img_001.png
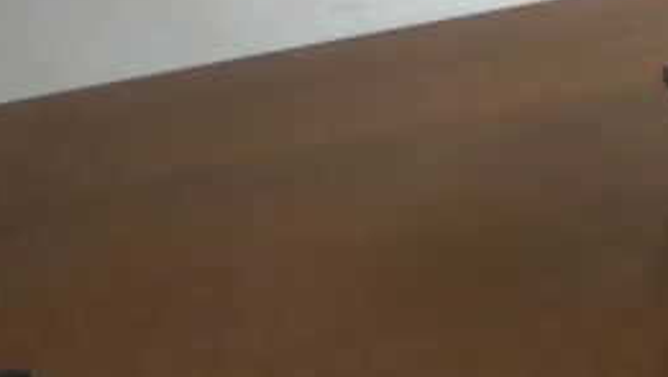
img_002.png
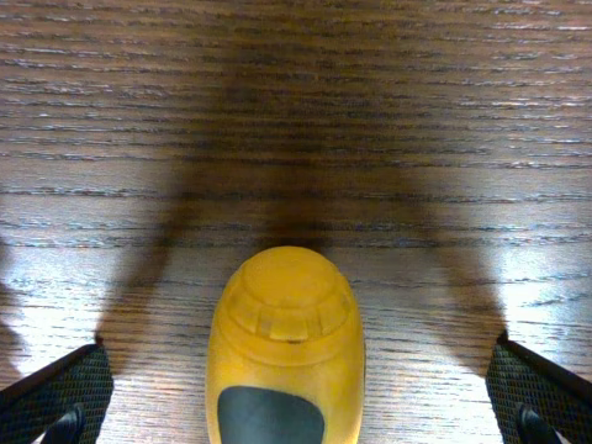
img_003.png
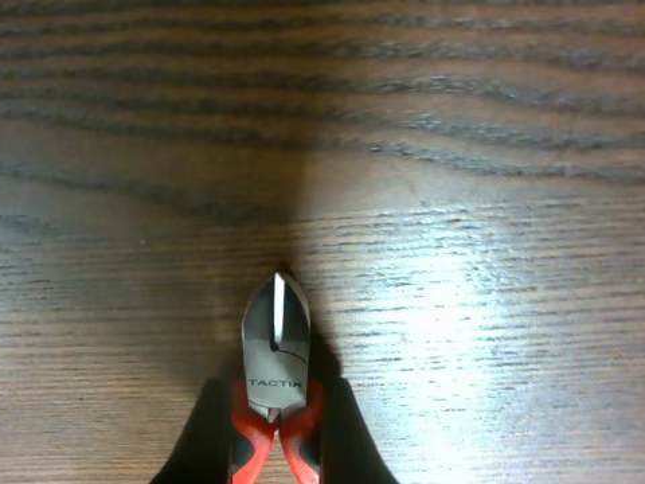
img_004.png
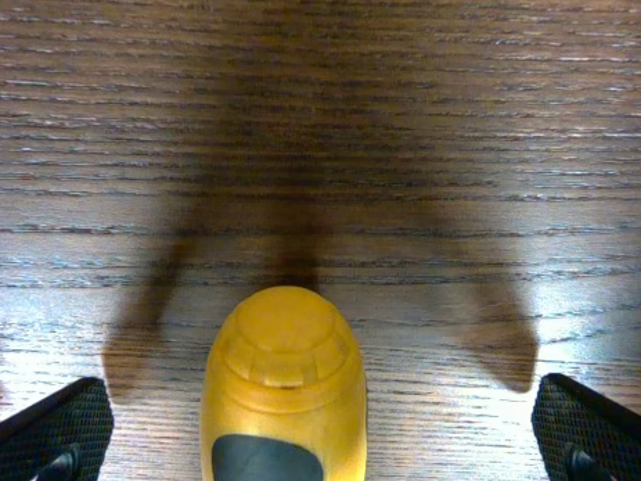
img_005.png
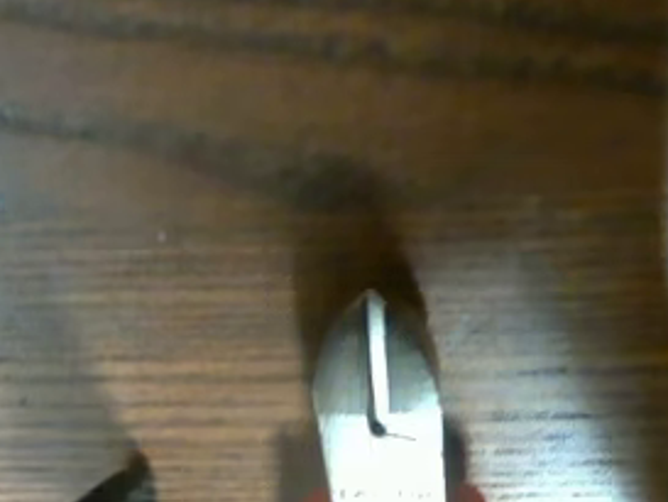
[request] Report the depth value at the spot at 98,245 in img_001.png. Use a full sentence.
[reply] The depth of the spot at 98,245 in img_001.png is 469 mm.
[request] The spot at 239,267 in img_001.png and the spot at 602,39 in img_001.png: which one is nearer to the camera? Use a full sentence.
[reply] In the depth comparison of the spot at 239,267 in img_001.png and the spot at 602,39 in img_001.png, the closer one is the spot at 239,267 in img_001.png.
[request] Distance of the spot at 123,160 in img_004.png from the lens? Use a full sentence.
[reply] Measured from the camera, the spot at 123,160 in img_004.png is 81 mm away.
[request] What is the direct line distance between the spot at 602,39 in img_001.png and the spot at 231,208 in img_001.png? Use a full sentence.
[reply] The Euclidean distance from the spot at 602,39 in img_001.png to the spot at 231,208 in img_001.png measures 268 mm.
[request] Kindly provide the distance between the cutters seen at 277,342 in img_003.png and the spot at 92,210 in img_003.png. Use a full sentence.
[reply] The distance separating the cutters seen at 277,342 in img_003.png and the spot at 92,210 in img_003.png is roughly 41 mm.
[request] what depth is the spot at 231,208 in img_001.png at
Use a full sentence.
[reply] Relative to the camera, the spot at 231,208 in img_001.png sits at a depth of 468 mm.
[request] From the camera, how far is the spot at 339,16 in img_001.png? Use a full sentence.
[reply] The spot at 339,16 in img_001.png sits 620 mm from the camera.
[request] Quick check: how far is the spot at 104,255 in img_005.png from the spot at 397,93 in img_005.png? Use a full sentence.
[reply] The actual distance between the spot at 104,255 in img_005.png and the spot at 397,93 in img_005.png is close to 35 mm.
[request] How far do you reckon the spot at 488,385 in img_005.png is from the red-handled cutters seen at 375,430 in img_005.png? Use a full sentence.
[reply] A string stretched from the spot at 488,385 in img_005.png to the red-handled cutters seen at 375,430 in img_005.png would measure 16 mm.
